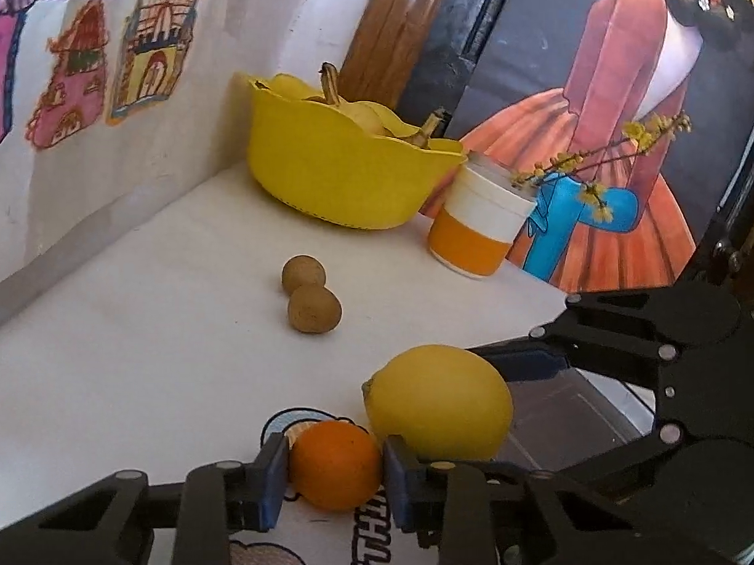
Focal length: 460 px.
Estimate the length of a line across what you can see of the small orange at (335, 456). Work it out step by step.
Physical size: about 3.2 cm
Opposite edges: (335, 420), (335, 512)
Size in pixels = 512 - 420 = 92 px
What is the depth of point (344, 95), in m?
0.462
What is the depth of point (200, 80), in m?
0.259
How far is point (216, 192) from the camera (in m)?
0.351
